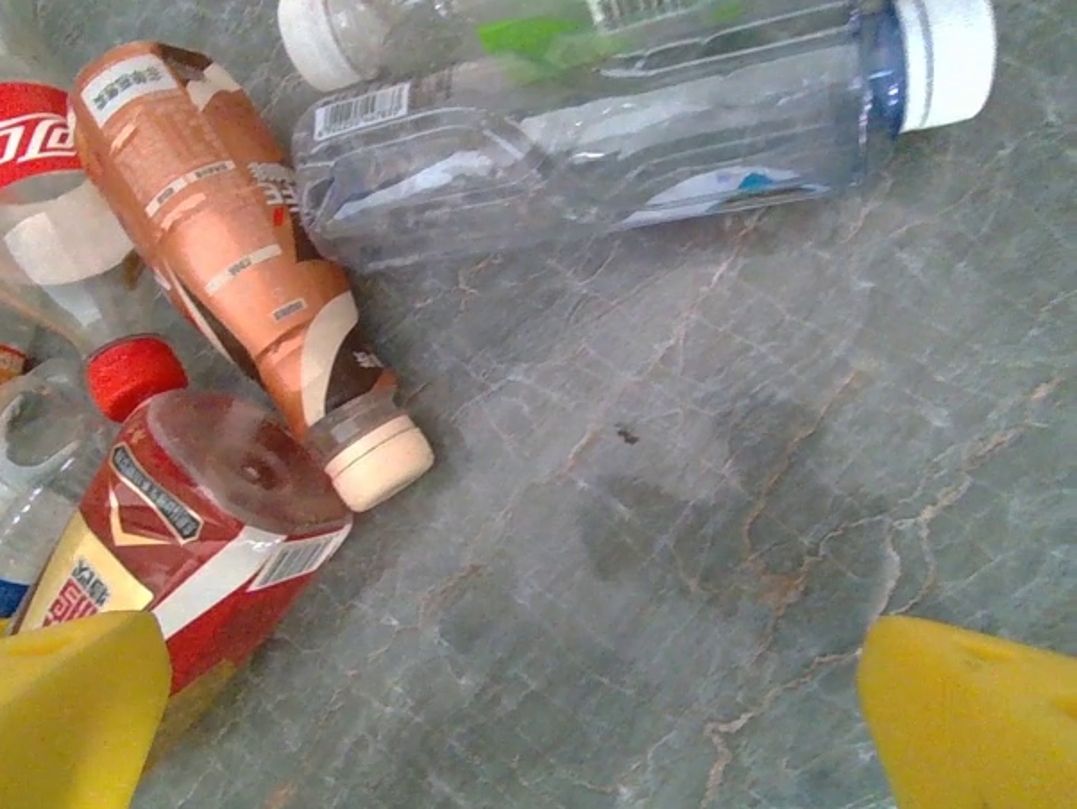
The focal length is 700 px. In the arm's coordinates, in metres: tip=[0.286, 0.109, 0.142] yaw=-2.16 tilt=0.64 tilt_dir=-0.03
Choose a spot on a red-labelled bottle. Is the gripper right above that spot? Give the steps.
Red-labelled bottle: at (201, 534)
Going straight down, the gripper lands at: (671, 530)
Gap right in the picture ≈ -0.118 m
Gap up in the picture ≈ 0.002 m
Picture right, in the arm's axes = (cos(yaw), sin(yaw)) = (cos(-2.16), sin(-2.16)) = (-0.556, -0.831)
Picture up, in the arm's axes = (-sin(yaw), cos(yaw)) = (0.831, -0.556)
Move = gap right × picture right + gap up × picture up = -0.118 × (-0.556, -0.831) + 0.002 × (0.831, -0.556) = (0.067, 0.097) m
New position = tip + move = (0.286, 0.109) + (0.067, 0.097) = (0.353, 0.206) m
Length of the move = √(0.067² + 0.097²) = 0.118 m
Lined up (within 0.02 m)? 0.118 ≥ 0.02, so no
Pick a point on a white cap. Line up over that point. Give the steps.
White cap: at (949, 58)
Going straight down, the gripper lands at: (671, 530)
Gap right in the picture ≈ 0.073 m
Gap up in the picture ≈ 0.115 m
Picture right, in the arm's axes = (cos(yaw), sin(yaw)) = (cos(-2.16), sin(-2.16)) = (-0.556, -0.831)
Picture up, in the arm's axes = (-sin(yaw), cos(yaw)) = (0.831, -0.556)
Move = gap right × picture right + gap up × picture up = 0.073 × (-0.556, -0.831) + 0.115 × (0.831, -0.556) = (0.055, -0.125) m
New position = tip + move = (0.286, 0.109) + (0.055, -0.125) = (0.341, -0.016) m
Length of the move = √(0.055² + (-0.125)²) = 0.137 m
Already lined up (within 0.02 m)? 0.137 ≥ 0.02, so no
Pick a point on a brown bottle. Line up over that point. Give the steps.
Brown bottle: at (228, 229)
Going straight down, the gripper lands at: (671, 530)
Gap right in the picture ≈ -0.121 m
Gap up in the picture ≈ 0.091 m
Picture right, in the arm's axes = (cos(yaw), sin(yaw)) = (cos(-2.16), sin(-2.16)) = (-0.556, -0.831)
Picture up, in the arm's axes = (-sin(yaw), cos(yaw)) = (0.831, -0.556)
Move = gap right × picture right + gap up × picture up = -0.121 × (-0.556, -0.831) + 0.091 × (0.831, -0.556) = (0.143, 0.050) m
New position = tip + move = (0.286, 0.109) + (0.143, 0.050) = (0.429, 0.159) m
Length of the move = √(0.143² + 0.050²) = 0.151 m
Already lined up (within 0.02 m)? 0.151 ≥ 0.02, so no
